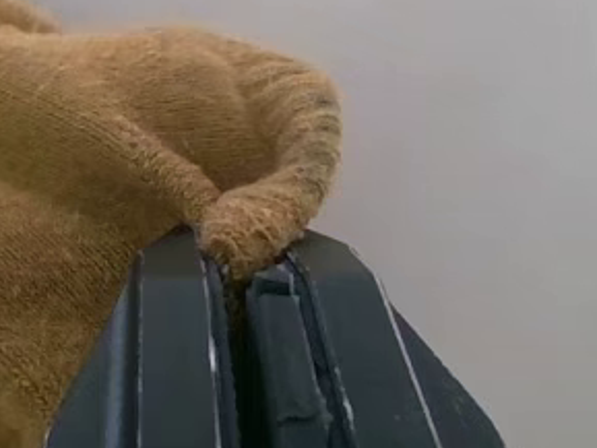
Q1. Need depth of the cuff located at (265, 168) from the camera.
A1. ~4in

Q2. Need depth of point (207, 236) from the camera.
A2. ~3in

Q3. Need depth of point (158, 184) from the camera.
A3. ~4in

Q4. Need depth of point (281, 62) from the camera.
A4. ~4in

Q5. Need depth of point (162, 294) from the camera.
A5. ~3in

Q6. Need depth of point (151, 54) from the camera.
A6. ~4in

